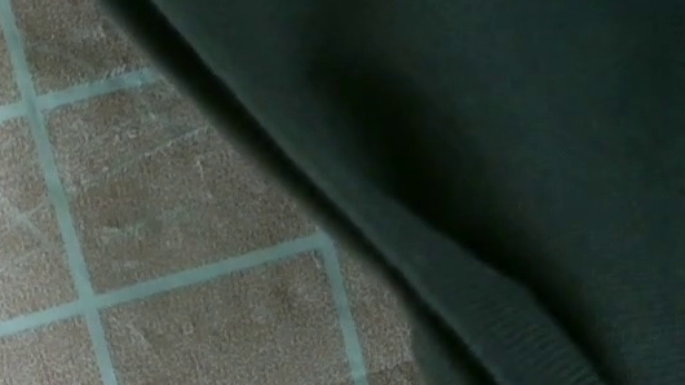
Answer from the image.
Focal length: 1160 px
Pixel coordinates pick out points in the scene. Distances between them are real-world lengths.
[request] How far is the point at (248, 309) away from the point at (182, 283)?
[reply] about 14 millimetres
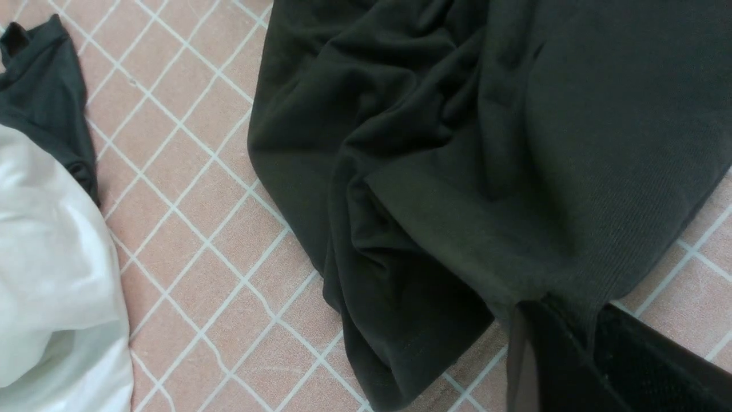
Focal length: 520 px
[request] How far is the point at (249, 385) away from the point at (26, 380)?
[reply] about 153 millimetres
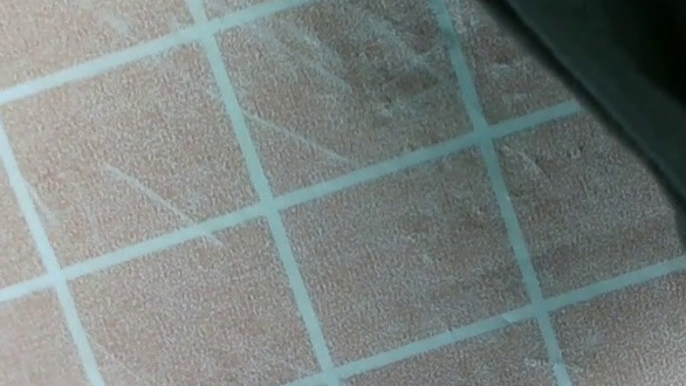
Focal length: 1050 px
[request] How far is the point at (601, 231) away from the point at (624, 370)?
[reply] about 32 millimetres
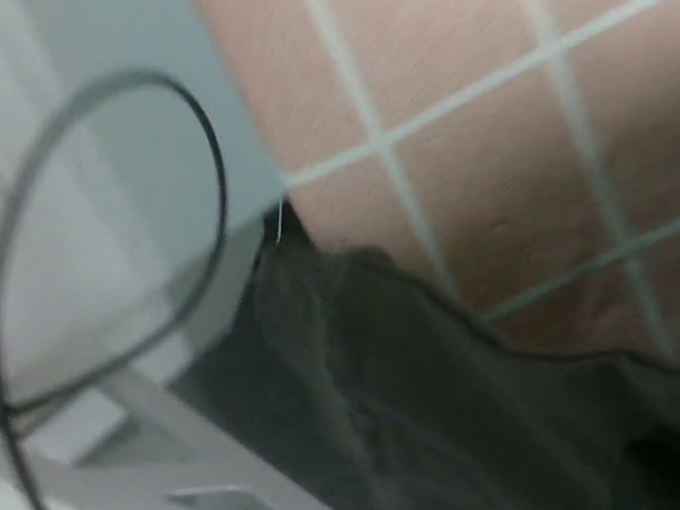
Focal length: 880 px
[request] How far is the point at (278, 68) away from the point at (252, 56)?
[reply] about 6 millimetres
